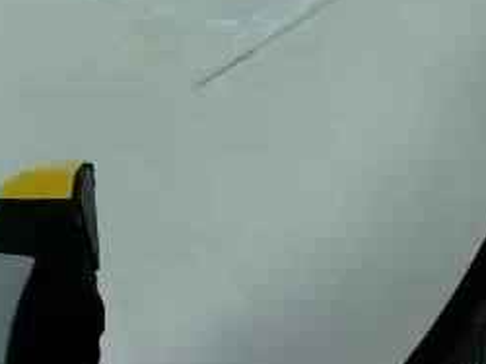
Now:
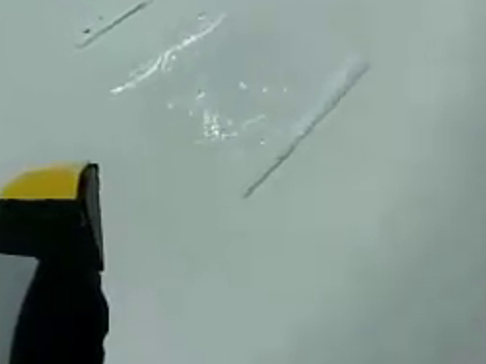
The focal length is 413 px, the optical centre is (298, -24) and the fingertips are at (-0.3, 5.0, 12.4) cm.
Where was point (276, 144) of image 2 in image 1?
[241, 44]
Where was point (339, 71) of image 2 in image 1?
out of view
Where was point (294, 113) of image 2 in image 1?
[264, 20]
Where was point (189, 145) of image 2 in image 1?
[154, 42]
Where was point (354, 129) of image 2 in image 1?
[320, 41]
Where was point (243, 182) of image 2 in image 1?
[202, 73]
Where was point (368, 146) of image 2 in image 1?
[331, 57]
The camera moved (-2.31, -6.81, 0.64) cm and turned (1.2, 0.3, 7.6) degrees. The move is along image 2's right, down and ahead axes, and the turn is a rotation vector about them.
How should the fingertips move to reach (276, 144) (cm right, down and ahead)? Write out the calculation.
Same point in image 1: (241, 44)
Lens distortion: too large to triangulate
Depth ≈ 31.5 cm
Right of the camera ≈ -1.8 cm
Down from the camera ≈ 13.6 cm
From the fingertips = (right, down, depth) - fingertips = (-1.8, 13.6, 31.5) - (-0.3, 5.0, 12.4) = (-1.5, 8.6, 19.1) cm
If I closed now, would that point be between the fingertips? no
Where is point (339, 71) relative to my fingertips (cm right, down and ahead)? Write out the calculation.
Same point in image 1: out of view, so can't triangulate
Depth ≈ 38.2 cm
Right of the camera ≈ 3.9 cm
Down from the camera ≈ 8.9 cm
From the fingertips = (right, down, depth) - fingertips = (3.9, 8.9, 38.2) - (-0.3, 5.0, 12.4) = (4.2, 3.9, 25.8) cm
If I closed now, would that point be between the fingertips? no
